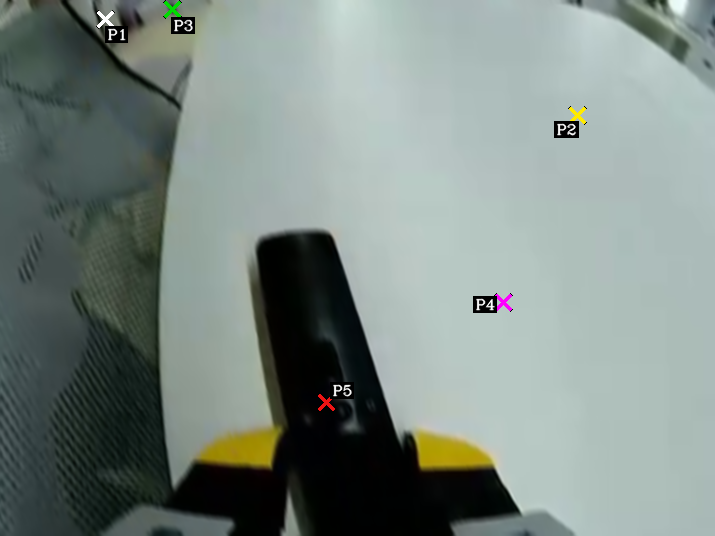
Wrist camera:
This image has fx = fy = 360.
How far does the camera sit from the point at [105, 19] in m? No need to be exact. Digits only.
2.09
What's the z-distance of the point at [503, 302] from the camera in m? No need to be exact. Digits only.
0.16
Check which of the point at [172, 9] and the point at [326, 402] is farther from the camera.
point at [172, 9]
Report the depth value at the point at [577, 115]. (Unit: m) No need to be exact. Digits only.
0.27
